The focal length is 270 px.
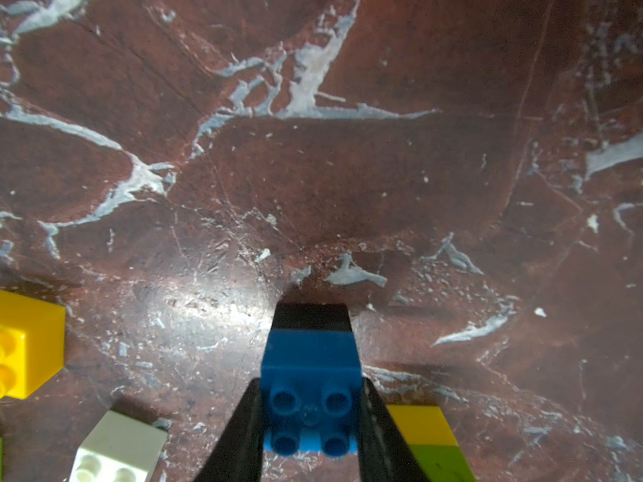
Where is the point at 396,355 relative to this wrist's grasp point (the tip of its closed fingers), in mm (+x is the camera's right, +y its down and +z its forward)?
(39, 1, 34)

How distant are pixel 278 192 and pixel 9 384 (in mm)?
133

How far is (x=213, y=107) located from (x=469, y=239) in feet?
0.371

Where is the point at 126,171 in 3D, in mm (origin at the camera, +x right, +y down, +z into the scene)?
(-78, -26, 104)

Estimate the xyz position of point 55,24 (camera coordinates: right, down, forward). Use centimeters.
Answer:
(-9.5, -7.2, 9.0)

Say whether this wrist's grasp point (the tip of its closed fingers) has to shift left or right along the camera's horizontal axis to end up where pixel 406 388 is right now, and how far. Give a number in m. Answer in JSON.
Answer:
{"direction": "right", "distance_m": 0.045}

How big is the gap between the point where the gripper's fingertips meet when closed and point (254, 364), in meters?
0.044

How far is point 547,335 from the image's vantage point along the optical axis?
0.129 metres

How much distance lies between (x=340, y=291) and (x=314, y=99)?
0.241 ft

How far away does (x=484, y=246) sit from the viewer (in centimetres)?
11.7

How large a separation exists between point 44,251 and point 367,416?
0.473 ft

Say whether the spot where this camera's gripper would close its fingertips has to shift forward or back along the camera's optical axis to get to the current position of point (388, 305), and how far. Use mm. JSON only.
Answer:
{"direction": "forward", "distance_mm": 27}

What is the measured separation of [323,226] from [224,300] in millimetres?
55

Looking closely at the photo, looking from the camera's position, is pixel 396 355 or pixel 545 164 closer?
pixel 545 164

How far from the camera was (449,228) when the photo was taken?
11.4 centimetres

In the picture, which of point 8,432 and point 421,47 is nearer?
point 421,47

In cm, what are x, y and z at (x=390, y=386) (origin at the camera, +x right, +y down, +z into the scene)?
(3.3, 6.6, 13.4)

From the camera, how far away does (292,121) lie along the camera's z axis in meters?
0.102

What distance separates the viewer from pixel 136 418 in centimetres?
13.6

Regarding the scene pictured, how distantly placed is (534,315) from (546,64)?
0.311 feet

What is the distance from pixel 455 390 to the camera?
5.34 inches

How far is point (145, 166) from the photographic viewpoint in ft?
0.341

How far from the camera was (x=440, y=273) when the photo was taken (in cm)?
12.0

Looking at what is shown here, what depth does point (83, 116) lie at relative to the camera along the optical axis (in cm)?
9.8
